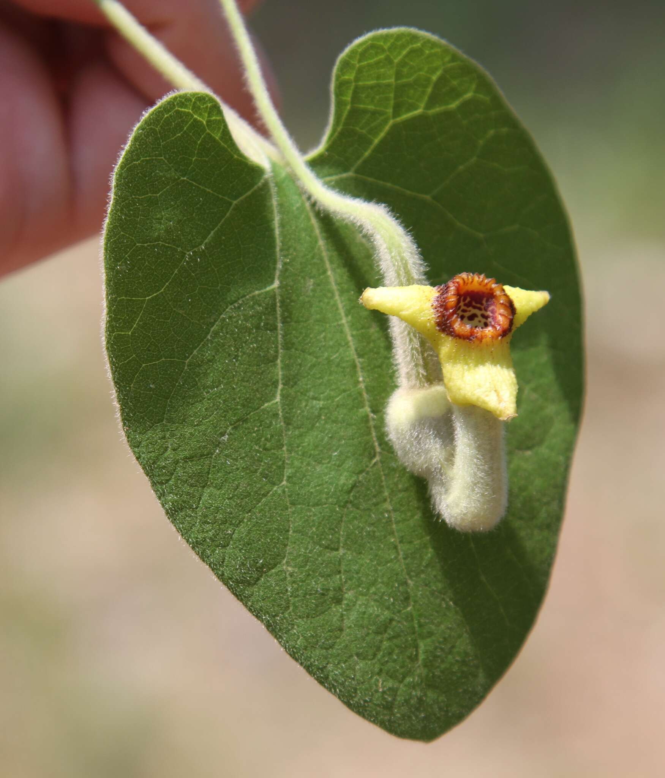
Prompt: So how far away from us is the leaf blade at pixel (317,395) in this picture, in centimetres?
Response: About 14.2 centimetres

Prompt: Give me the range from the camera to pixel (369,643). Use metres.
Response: About 0.140 metres

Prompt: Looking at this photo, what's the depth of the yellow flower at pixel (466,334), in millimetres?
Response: About 126 millimetres

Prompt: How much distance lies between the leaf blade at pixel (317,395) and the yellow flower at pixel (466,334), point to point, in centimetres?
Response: About 2.3 centimetres

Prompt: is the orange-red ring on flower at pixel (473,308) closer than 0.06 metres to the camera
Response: No

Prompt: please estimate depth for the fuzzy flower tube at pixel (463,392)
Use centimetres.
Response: About 12.6 centimetres

